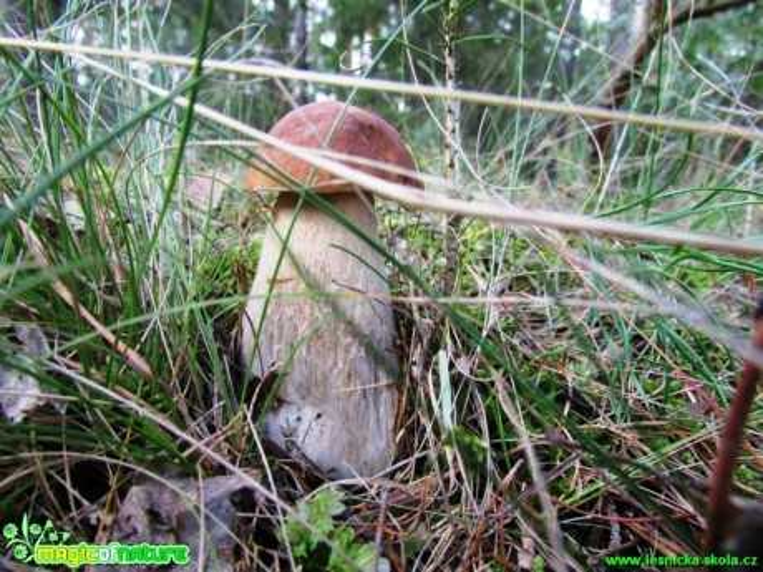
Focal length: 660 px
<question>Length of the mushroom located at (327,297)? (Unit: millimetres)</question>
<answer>I'd say 129mm.</answer>
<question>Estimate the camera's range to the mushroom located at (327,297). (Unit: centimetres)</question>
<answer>About 22.2cm.</answer>
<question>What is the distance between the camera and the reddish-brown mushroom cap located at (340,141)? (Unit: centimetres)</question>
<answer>21.3cm from the camera.</answer>
